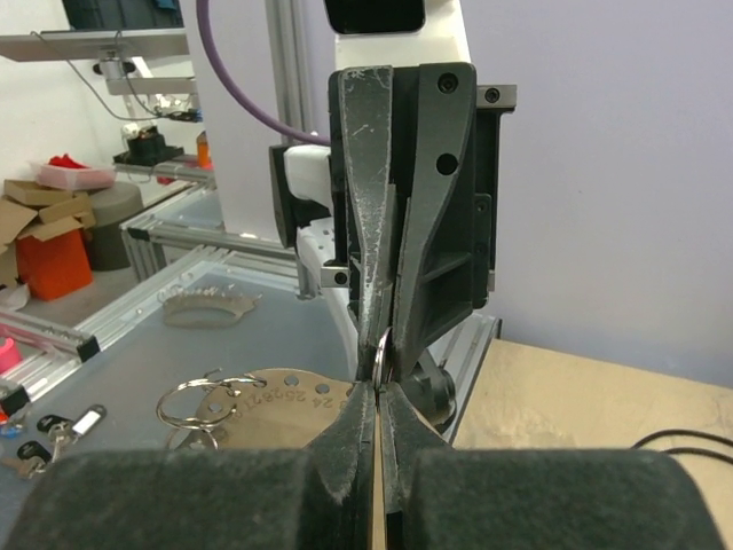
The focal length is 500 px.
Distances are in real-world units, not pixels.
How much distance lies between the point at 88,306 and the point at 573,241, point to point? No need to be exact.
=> 92 inches
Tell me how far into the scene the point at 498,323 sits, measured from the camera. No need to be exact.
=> 29 inches
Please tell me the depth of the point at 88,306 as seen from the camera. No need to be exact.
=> 93 inches
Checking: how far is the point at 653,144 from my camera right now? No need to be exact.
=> 21 inches
